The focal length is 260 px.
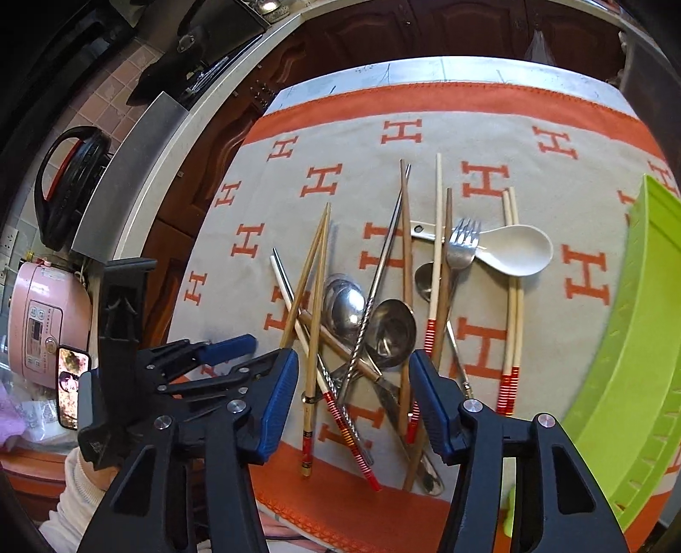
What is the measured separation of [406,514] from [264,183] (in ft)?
1.320

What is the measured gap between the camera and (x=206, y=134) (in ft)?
1.349

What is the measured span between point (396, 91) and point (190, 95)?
1.759ft

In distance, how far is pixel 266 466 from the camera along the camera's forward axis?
0.687 feet

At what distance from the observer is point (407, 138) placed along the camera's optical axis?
0.250m

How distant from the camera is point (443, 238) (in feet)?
0.652

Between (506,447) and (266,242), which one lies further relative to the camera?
(266,242)

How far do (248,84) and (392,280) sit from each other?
632 millimetres

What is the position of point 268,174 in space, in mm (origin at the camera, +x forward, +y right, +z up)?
(326, -116, 165)

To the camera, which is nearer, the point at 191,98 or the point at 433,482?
the point at 433,482

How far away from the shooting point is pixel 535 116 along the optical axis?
19.5 centimetres

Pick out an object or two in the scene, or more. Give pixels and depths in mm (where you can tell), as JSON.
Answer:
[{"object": "patterned cloth", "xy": [490, 128], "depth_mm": 214}, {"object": "green tray", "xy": [629, 340]}]

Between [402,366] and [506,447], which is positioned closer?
[506,447]

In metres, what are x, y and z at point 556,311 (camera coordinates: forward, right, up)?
(0.154, 0.153, -0.013)

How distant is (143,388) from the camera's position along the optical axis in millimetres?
108

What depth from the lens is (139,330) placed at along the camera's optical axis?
0.329ft

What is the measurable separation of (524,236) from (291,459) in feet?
0.881

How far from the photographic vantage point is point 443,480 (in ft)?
0.500
